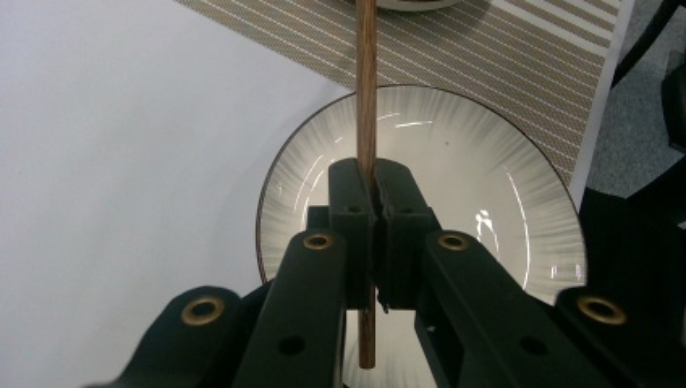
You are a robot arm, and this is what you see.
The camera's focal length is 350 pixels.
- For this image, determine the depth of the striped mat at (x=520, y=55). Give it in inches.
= 11.5
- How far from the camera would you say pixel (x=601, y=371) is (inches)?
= 2.1
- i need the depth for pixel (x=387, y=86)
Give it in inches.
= 8.5
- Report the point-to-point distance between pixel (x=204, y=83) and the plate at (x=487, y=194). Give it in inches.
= 8.2
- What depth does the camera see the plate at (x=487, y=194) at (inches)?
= 8.9
